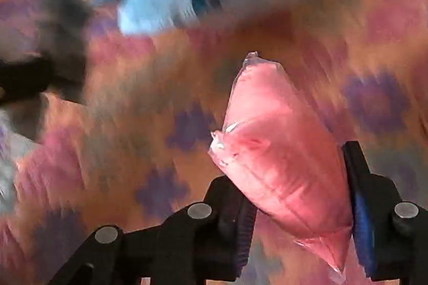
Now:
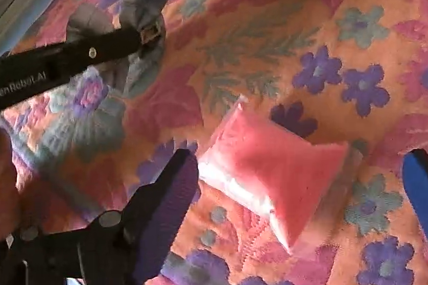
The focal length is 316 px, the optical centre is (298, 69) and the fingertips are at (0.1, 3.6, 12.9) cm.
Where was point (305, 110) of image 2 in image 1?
[177, 173]
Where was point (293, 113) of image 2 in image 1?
[167, 177]
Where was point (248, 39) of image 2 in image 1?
[125, 95]
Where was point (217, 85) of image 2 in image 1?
[95, 148]
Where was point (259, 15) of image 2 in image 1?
[135, 68]
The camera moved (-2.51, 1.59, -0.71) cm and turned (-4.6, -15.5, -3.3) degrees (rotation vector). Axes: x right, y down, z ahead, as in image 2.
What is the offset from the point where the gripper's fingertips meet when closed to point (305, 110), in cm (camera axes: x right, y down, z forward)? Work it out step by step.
Match in image 1: (177, 173)
Lens distortion: too large to triangulate
Estimated depth ~ 16.9 cm
Right of the camera = (x - centre x) * depth / focal length = (305 - 298) * 16.9 / 316 = 0.4 cm
Down from the camera = (y - centre y) * depth / focal length = (110 - 69) * 16.9 / 316 = 2.2 cm
From the fingertips = (right, down, depth) - fingertips = (0.4, 2.2, 16.9) - (0.1, 3.6, 12.9) = (0.3, -1.4, 4.0) cm
Would the fingertips close on that exact spot? no
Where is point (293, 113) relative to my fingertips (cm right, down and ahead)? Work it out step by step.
Match in image 1: (167, 177)
Lens distortion: too large to triangulate
Estimated depth ~ 16.9 cm
Right of the camera = (x - centre x) * depth / focal length = (293 - 298) * 16.9 / 316 = -0.3 cm
Down from the camera = (y - centre y) * depth / focal length = (113 - 69) * 16.9 / 316 = 2.4 cm
From the fingertips = (right, down, depth) - fingertips = (-0.3, 2.4, 16.9) - (0.1, 3.6, 12.9) = (-0.4, -1.2, 4.0) cm
Would the fingertips close on that exact spot? no
